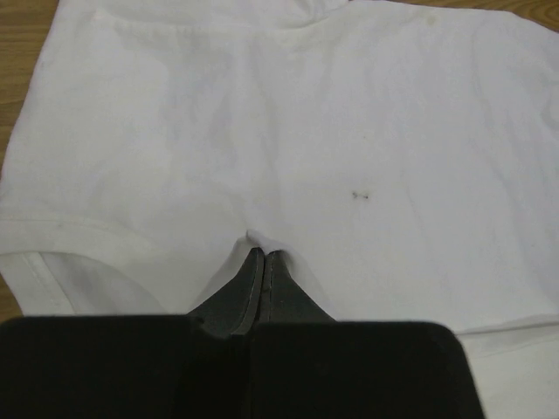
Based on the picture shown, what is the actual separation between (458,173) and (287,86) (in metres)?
0.169

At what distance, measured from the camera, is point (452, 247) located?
0.295 meters

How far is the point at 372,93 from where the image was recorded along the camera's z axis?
284 mm

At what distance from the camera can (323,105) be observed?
0.272m

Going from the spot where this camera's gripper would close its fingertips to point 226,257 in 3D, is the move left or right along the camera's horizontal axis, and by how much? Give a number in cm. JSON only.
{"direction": "left", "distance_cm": 3.4}

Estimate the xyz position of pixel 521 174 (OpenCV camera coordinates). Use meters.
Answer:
(0.227, -0.037, 0.320)

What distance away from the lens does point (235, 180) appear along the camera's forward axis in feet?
0.826

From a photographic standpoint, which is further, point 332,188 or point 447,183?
point 447,183

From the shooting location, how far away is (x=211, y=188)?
0.812ft

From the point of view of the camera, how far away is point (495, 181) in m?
0.311

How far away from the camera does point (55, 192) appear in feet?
0.729

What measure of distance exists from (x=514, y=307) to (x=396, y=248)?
0.135 metres

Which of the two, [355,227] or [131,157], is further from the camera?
[355,227]

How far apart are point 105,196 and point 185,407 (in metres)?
0.223

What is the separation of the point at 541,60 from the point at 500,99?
0.068m

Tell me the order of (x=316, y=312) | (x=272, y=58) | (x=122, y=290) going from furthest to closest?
1. (x=272, y=58)
2. (x=122, y=290)
3. (x=316, y=312)

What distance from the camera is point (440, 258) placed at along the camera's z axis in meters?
0.292

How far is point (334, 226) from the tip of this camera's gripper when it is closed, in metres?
0.129

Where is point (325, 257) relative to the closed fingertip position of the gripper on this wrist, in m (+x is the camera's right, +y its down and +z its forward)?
(0.040, 0.015, 0.116)

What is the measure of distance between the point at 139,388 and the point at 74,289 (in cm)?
23.2

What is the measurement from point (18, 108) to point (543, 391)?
482 mm

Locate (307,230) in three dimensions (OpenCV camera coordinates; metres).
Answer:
(0.019, 0.012, 0.263)

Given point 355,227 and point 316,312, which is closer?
point 316,312

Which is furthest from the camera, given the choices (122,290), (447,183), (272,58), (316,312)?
(447,183)

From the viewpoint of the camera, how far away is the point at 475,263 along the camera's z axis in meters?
0.301

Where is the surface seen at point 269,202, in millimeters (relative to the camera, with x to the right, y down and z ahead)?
(-9, -9, 257)

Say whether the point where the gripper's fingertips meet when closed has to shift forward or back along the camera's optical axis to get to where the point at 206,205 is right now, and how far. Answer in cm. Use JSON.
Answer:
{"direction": "forward", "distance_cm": 9.7}
